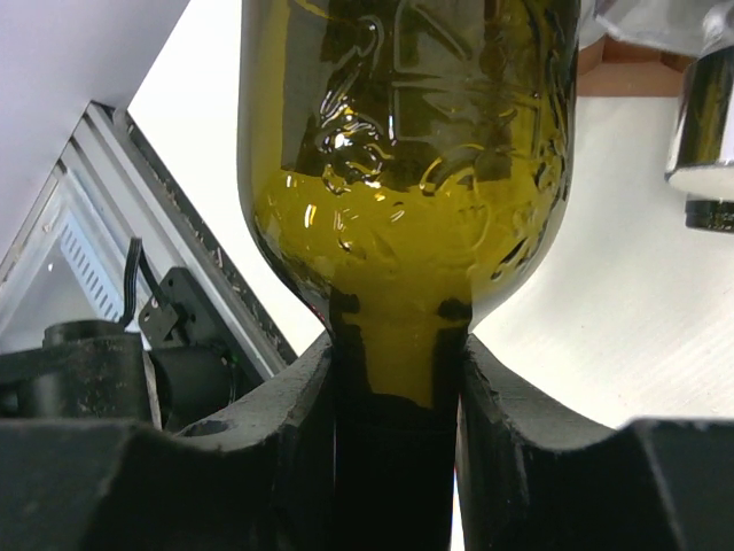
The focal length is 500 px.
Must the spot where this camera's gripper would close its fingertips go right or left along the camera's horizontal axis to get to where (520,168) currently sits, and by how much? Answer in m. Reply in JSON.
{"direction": "right", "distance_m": 0.020}

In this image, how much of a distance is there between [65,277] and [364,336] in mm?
506

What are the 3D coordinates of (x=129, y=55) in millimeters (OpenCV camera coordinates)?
(-225, -209, 488)

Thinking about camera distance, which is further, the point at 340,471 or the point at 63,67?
the point at 63,67

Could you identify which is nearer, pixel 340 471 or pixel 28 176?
pixel 340 471

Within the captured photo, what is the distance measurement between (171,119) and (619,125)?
0.36 m

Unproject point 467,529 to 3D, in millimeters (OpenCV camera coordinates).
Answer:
(23, 57, 110)

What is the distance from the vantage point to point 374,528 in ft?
0.38

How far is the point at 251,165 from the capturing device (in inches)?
4.31

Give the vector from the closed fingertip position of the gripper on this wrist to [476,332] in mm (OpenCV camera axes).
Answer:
(55, 16, 141)

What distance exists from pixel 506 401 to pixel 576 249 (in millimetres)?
200

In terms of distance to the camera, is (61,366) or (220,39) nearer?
(61,366)

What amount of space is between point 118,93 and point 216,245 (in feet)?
0.73

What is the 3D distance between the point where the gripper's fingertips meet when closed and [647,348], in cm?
16.2

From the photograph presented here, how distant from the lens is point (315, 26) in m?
0.09

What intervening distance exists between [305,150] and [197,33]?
0.40 metres

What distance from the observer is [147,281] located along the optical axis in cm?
42.3

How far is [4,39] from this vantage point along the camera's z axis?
427mm

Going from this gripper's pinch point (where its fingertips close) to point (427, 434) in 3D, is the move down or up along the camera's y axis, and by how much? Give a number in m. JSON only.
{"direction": "down", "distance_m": 0.019}

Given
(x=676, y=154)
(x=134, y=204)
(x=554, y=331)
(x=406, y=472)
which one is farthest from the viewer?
(x=134, y=204)

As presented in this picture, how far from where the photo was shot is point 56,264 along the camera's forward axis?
525mm

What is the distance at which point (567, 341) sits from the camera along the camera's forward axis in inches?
10.30

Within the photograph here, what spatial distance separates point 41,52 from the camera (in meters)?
0.45

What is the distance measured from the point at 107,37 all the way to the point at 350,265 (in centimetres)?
48.7

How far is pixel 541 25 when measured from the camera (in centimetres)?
9.3

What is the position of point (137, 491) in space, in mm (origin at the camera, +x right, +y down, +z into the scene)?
(-17, 16, 38)

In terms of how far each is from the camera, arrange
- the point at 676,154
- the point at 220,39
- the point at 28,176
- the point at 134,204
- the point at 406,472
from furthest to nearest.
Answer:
the point at 28,176 → the point at 134,204 → the point at 220,39 → the point at 406,472 → the point at 676,154
